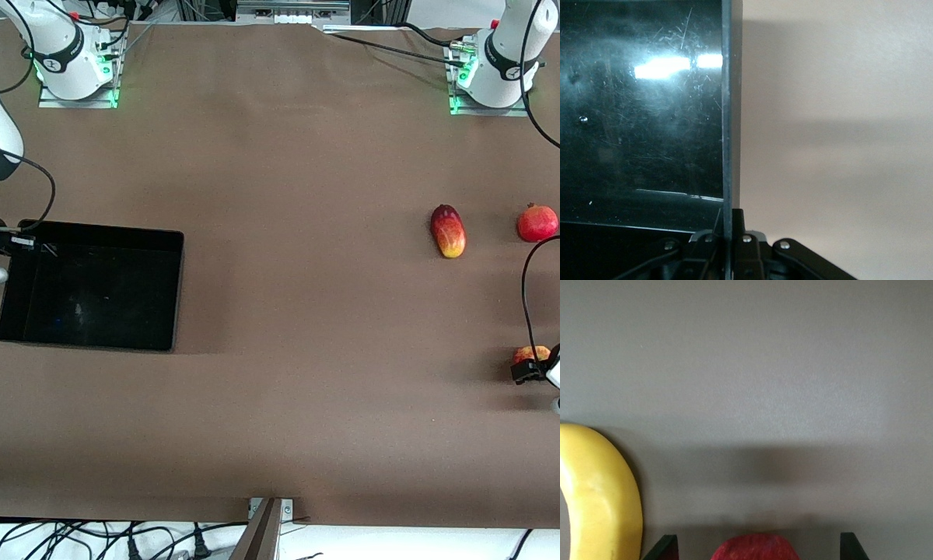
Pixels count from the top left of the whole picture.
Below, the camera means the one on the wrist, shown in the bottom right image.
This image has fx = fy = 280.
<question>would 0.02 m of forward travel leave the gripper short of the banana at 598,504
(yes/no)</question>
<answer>No.</answer>
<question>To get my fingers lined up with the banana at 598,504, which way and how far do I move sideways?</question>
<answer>Left: 10.2 cm.</answer>
